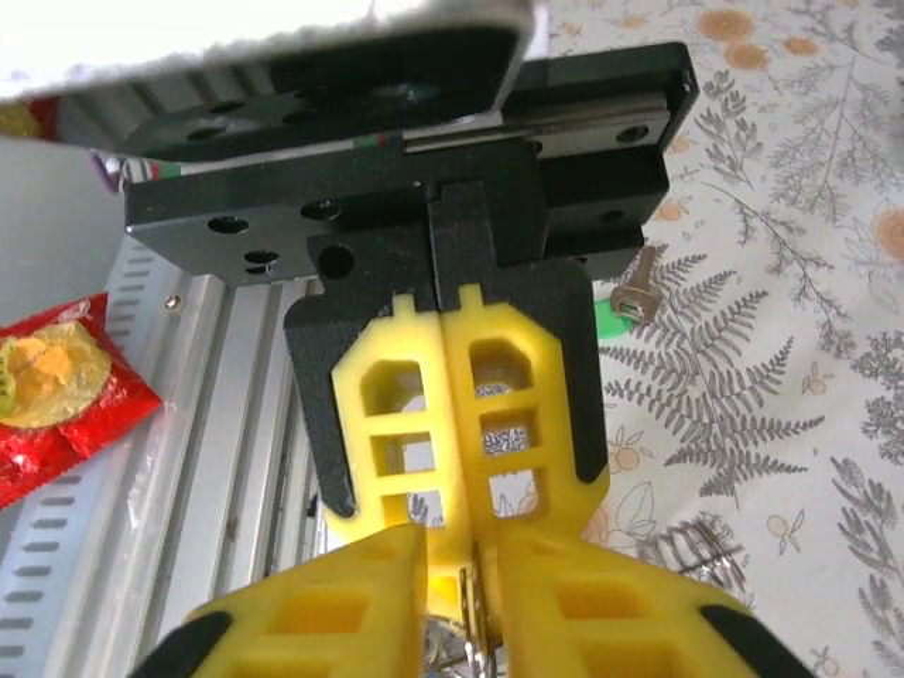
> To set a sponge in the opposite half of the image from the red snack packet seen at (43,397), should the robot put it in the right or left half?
right
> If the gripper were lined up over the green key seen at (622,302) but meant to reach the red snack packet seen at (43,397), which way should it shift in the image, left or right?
left
